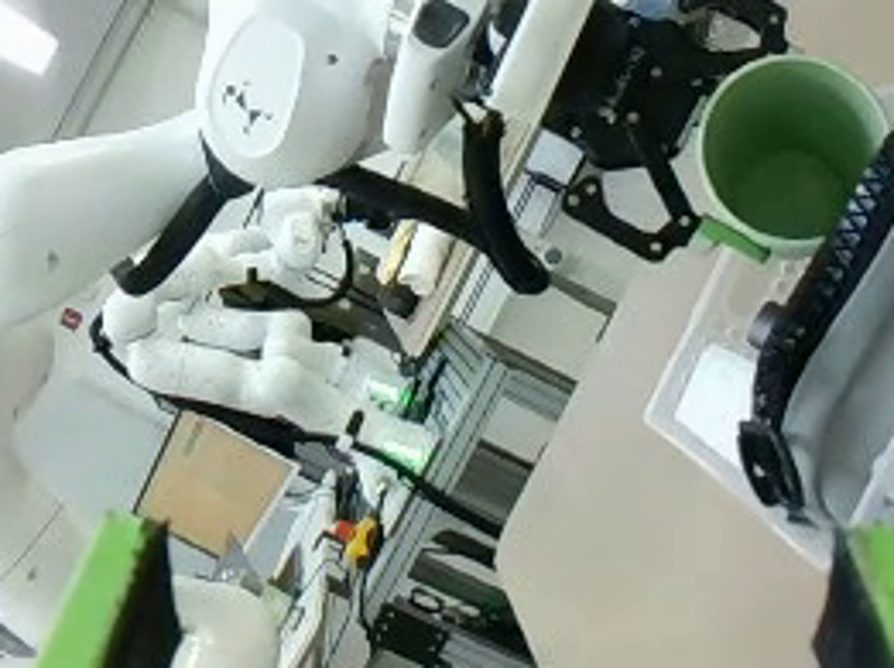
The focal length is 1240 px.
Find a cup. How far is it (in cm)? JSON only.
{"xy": [782, 149], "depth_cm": 59.3}
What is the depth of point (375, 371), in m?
2.564
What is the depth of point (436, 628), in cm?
238.8
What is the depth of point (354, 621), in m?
2.402
